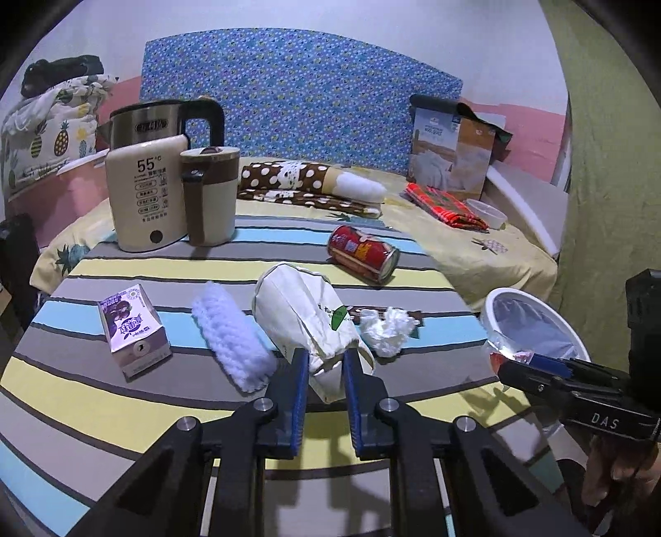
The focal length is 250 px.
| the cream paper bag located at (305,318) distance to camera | 13cm |
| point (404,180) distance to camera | 135cm |
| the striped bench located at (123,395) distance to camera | 14cm |
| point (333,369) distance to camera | 13cm |
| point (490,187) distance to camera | 114cm |
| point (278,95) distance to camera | 104cm |
